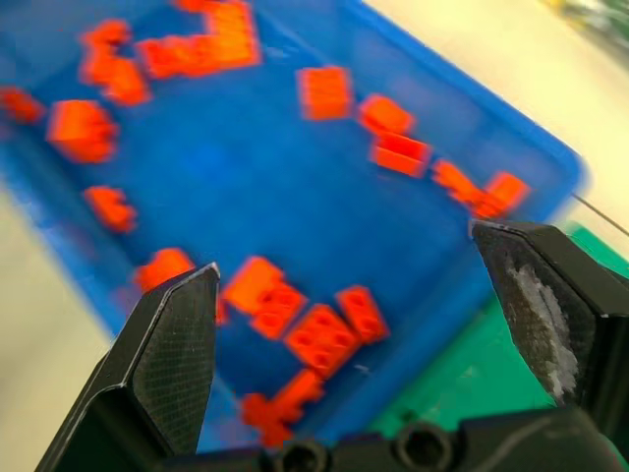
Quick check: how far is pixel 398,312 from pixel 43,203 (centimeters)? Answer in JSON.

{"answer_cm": 20.2}

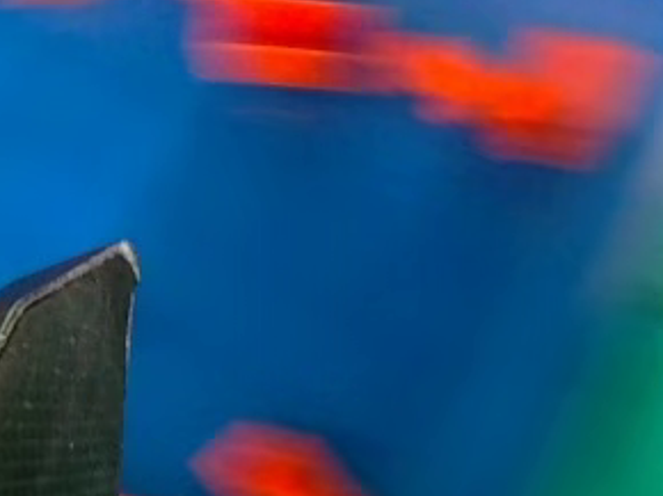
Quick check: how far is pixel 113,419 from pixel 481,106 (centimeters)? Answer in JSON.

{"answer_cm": 15.7}

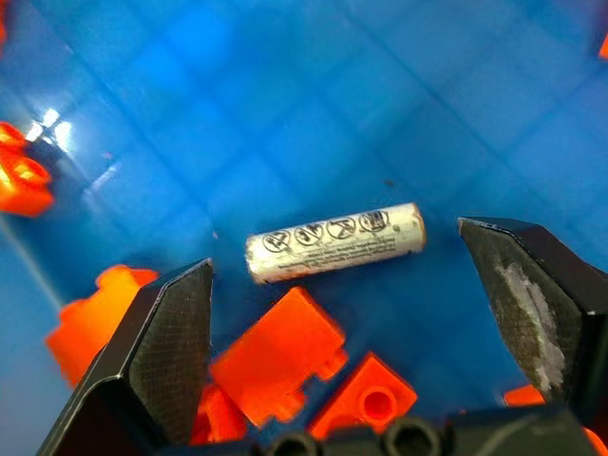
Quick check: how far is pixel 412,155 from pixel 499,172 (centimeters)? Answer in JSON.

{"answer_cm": 2.7}

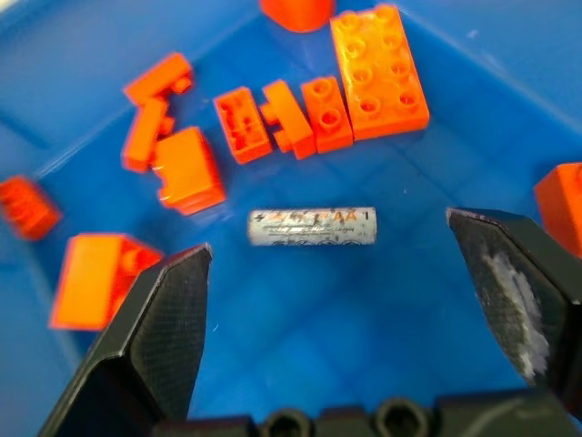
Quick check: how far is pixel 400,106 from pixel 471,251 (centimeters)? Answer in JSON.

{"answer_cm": 7.7}

